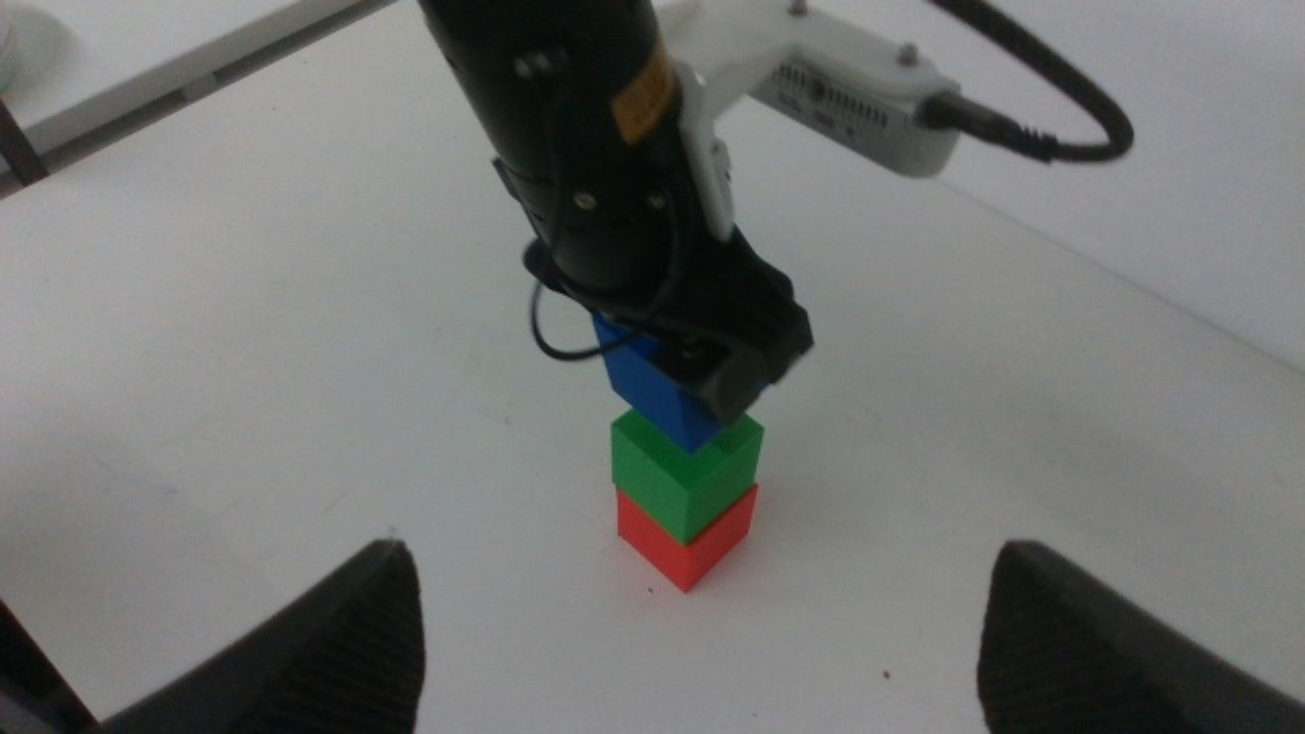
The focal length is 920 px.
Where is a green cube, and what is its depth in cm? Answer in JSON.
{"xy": [682, 486], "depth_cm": 40.0}
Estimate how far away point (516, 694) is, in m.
0.440
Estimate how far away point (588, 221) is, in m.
0.264
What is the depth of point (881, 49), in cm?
28.5
